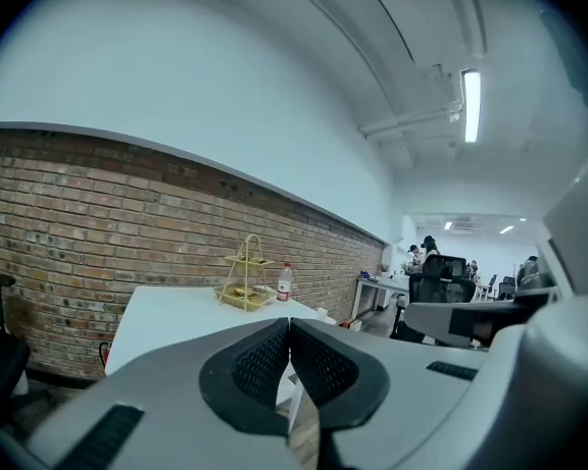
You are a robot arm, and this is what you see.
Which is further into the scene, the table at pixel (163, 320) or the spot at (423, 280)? The spot at (423, 280) is more distant.
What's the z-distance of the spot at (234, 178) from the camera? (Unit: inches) That's 35.5 in.
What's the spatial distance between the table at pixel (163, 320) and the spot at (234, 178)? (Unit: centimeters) Somewhere around 82.9 cm.
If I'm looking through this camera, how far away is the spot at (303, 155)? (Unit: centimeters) 111.3 cm or so.
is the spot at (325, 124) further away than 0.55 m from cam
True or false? true
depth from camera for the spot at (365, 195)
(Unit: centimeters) The camera is 189.7 cm from the spot at (365, 195).
